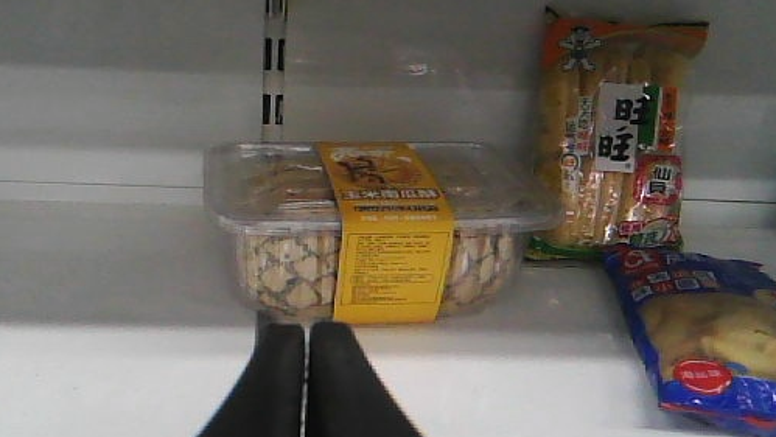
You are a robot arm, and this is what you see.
Now find how far the yellow label at x=397, y=235 is from the blue snack bag at x=719, y=336. A rough figure will do. Don't use digits.
two hundred two millimetres

Does the yellow label fit in 32 millimetres of space side to side?
no

Find the depth of the yellow label. A rough figure will do. Don't use digits.
four hundred eighty-three millimetres

